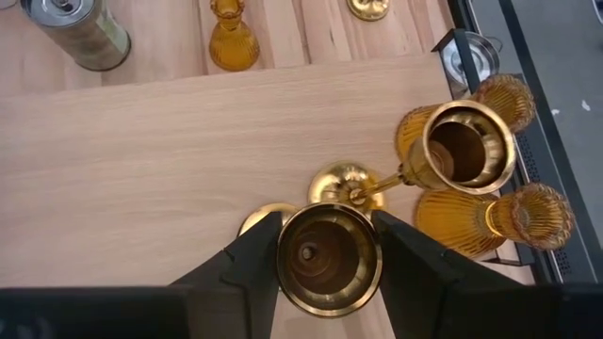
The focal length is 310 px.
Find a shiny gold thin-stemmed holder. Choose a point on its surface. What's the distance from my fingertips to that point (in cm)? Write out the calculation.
Where the fingertips would meet: at (328, 223), depth ≈ 10.9 cm
Shiny gold thin-stemmed holder: at (328, 256), depth ≈ 9.7 cm
Ahead = object depth - fingertip depth = 9.7 - 10.9 = -1.2 cm
Right of the fingertips ≈ -0.1 cm
Down from the fingertips ≈ 0.9 cm
Distance = √(ahead² + right² + down²) = √((-1.2)² + (-0.1)² + 0.9²) = 1.5 cm
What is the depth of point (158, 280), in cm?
22.9
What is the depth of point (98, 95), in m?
0.251
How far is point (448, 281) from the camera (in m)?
0.062
